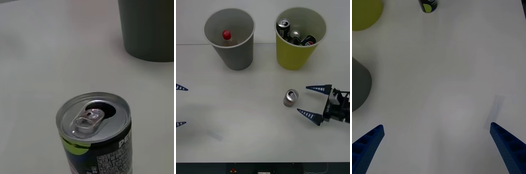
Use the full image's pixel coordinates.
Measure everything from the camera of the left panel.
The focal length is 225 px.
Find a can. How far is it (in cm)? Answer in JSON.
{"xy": [97, 160], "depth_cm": 15.1}
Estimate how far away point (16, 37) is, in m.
0.54
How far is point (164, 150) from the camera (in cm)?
25.9
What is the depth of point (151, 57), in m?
0.41
